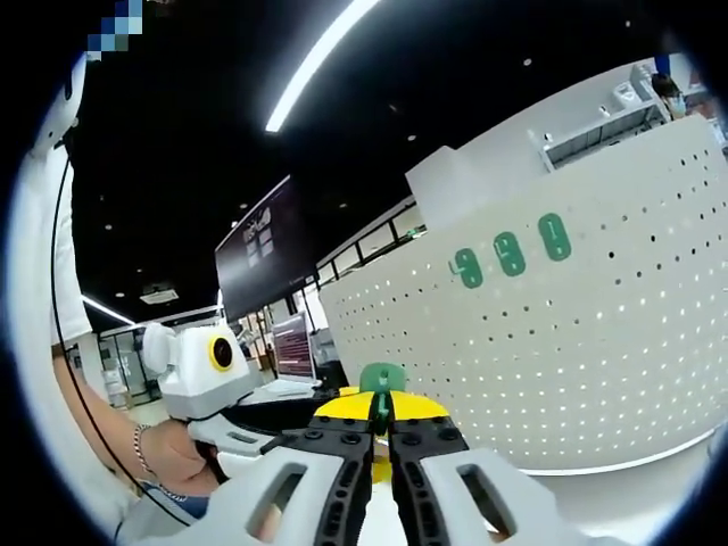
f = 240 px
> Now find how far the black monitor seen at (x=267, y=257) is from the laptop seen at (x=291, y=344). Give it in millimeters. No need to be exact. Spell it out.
Three hundred thirty millimetres.
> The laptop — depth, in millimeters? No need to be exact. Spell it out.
Eight hundred thirty-four millimetres.
